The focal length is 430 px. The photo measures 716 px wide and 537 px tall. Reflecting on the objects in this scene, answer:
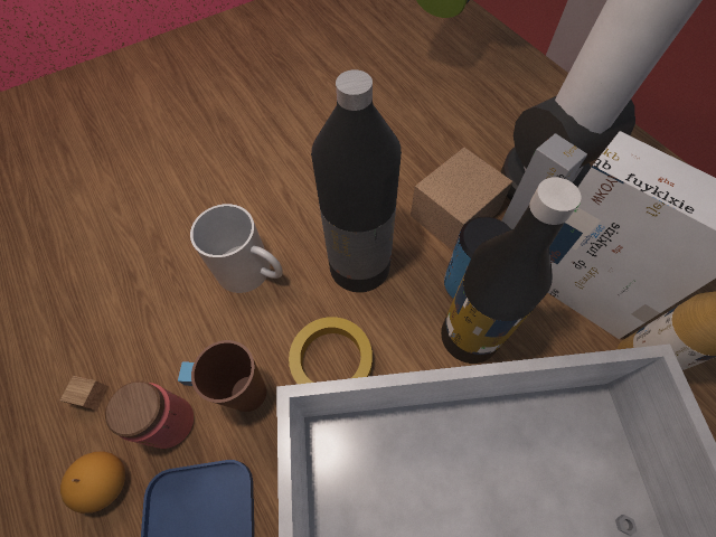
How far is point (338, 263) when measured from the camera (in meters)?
0.546

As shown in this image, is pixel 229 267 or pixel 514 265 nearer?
pixel 514 265

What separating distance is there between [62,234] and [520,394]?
69.9cm

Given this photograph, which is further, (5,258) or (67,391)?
(5,258)

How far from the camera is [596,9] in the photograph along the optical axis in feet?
5.176

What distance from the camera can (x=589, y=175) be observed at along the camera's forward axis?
0.422m

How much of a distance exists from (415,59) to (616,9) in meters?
0.462

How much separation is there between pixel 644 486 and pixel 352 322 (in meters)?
0.378

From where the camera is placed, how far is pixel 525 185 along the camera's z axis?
1.791ft

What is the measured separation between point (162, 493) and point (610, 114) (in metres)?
0.683

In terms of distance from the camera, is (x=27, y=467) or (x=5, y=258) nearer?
(x=27, y=467)

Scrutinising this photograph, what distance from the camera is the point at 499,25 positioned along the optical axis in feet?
2.897

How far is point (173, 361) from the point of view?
1.840ft

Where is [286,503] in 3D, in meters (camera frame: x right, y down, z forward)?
(-0.062, 0.206, 0.376)

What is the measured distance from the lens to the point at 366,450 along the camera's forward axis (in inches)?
19.82

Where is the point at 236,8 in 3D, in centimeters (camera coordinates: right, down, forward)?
(-26.2, -56.2, 92.8)

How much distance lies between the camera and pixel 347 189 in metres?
0.403
